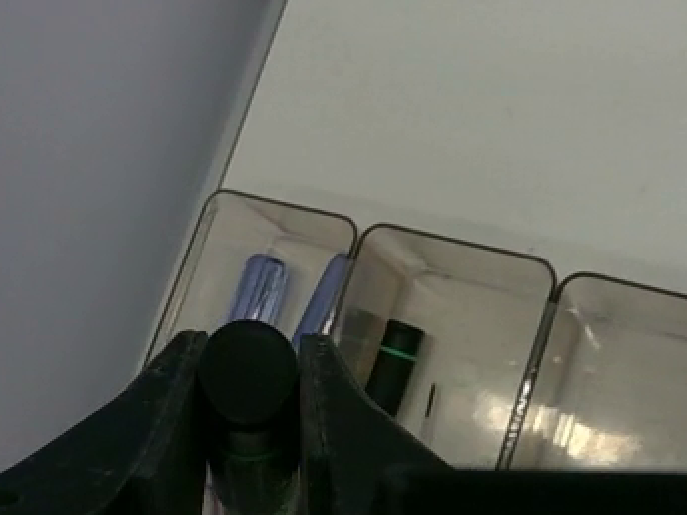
**Guess how far the spot at (596, 144) is from the lens.**
347 millimetres

**Depth to the spot at (380, 356), please.**
338 millimetres

**In the actual world, the spot at (596, 144) is how far from the spot at (380, 356)?**
131 millimetres

**Find which of the spot at (88, 104) and the spot at (574, 416) lies farther from the camera.**
the spot at (88, 104)

